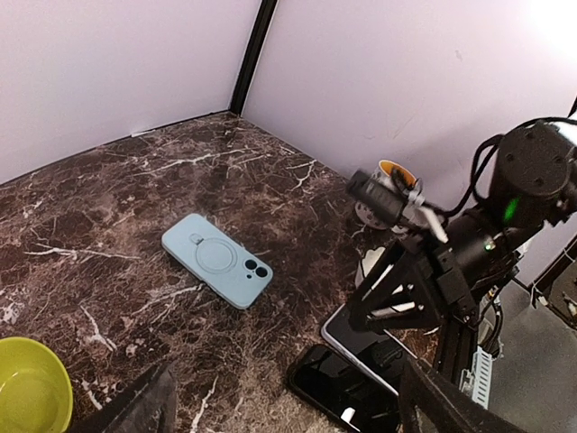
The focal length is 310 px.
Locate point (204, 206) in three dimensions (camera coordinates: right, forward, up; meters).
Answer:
(-0.128, 0.506, 0.019)

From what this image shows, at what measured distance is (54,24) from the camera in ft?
1.083

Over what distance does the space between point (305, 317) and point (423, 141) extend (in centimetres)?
52.4

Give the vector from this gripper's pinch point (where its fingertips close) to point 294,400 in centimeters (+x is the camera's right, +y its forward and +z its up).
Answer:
(1.2, 21.2, -15.0)

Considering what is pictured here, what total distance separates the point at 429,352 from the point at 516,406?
0.217 meters

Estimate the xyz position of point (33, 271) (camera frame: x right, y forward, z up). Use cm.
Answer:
(-31.4, 30.1, -6.9)

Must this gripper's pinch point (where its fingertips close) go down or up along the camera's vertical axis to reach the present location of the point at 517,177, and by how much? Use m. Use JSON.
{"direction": "up", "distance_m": 0.082}

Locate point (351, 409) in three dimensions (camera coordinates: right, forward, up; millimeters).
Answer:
(80, 302, -220)

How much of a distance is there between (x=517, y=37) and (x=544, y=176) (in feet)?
1.871

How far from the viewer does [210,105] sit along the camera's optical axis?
0.814m

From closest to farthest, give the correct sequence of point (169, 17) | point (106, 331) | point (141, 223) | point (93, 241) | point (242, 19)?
1. point (106, 331)
2. point (93, 241)
3. point (141, 223)
4. point (169, 17)
5. point (242, 19)

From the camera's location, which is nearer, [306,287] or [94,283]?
[94,283]

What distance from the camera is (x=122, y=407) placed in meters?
0.062

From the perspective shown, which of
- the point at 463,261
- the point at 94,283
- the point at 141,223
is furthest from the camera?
the point at 141,223

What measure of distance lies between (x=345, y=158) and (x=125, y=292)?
0.645 metres

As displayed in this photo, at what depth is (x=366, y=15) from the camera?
0.617 m

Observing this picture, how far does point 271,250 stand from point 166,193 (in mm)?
202

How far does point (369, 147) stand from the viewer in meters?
0.762

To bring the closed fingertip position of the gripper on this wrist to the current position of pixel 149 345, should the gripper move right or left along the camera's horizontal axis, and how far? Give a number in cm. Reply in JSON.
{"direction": "left", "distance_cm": 14.8}

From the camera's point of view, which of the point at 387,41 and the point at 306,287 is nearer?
the point at 306,287

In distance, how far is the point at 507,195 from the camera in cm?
18.0

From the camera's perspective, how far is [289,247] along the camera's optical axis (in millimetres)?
496

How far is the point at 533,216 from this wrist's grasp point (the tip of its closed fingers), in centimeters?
20.7

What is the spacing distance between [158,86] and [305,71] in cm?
38.6

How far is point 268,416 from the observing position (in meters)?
0.282

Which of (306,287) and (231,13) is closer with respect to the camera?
(306,287)

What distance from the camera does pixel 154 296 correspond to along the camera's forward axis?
0.350 meters
